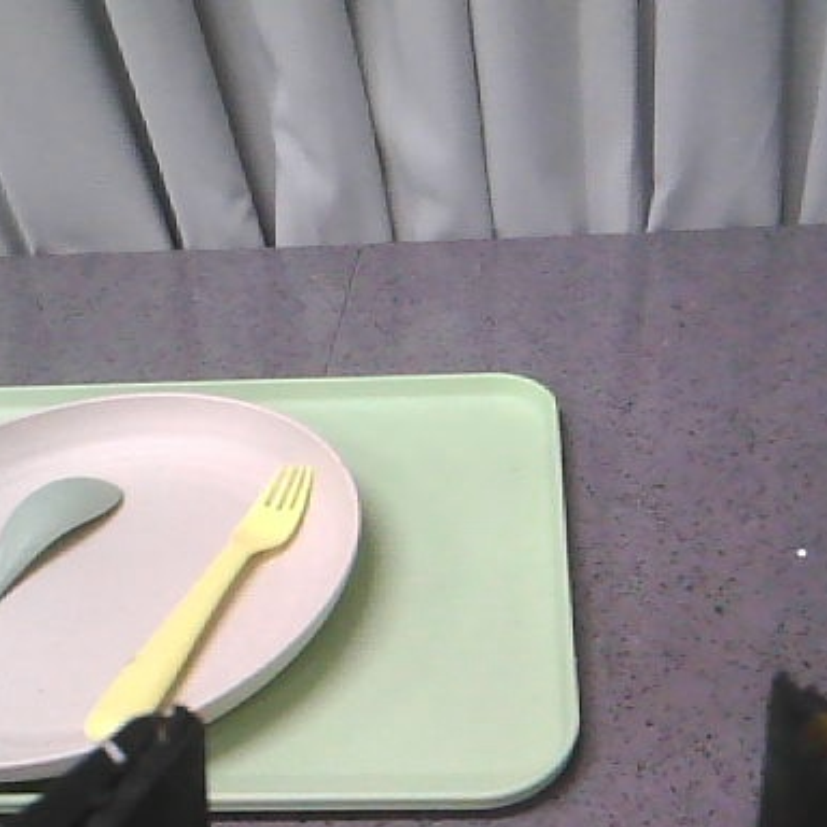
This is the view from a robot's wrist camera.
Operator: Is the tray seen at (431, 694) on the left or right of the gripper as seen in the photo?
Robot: left
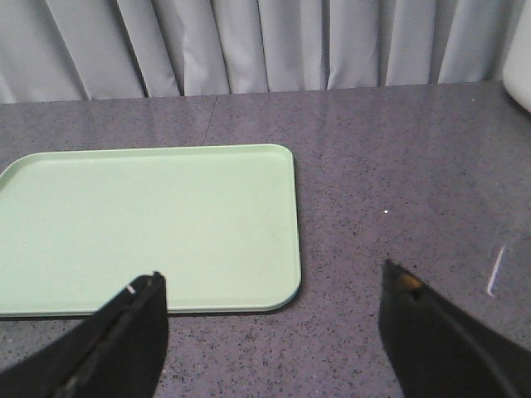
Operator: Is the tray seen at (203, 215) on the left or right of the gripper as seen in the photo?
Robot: left
